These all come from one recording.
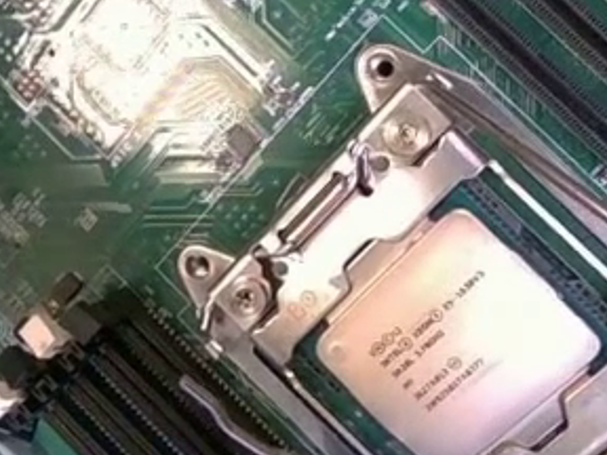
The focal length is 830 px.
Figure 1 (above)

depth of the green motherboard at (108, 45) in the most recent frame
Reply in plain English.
17.3 centimetres from the camera.
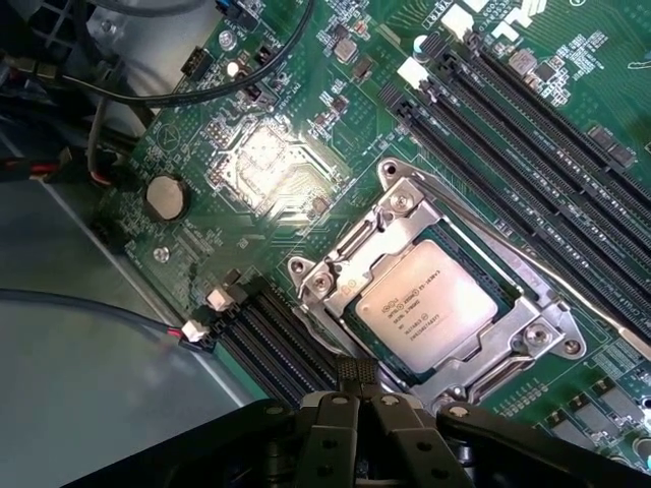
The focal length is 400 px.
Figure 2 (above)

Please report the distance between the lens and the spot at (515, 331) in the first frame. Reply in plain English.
Estimated at 15.6 centimetres.
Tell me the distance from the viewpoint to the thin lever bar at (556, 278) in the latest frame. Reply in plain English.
Approximately 14.3 centimetres.
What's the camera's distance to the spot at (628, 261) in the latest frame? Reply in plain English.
About 13.6 centimetres from the camera.
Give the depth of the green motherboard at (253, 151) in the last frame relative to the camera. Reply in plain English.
Close to 17.1 centimetres.
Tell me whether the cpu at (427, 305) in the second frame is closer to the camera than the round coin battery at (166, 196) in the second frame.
Yes
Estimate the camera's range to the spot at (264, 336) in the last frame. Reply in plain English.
It's about 17.9 centimetres away.
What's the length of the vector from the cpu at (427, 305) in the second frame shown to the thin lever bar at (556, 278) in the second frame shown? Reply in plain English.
I get 4.7 centimetres.
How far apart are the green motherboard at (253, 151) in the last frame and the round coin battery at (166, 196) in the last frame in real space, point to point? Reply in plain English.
The distance is about 4.7 centimetres.
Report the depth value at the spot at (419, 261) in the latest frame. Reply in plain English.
It's 15.0 centimetres away.
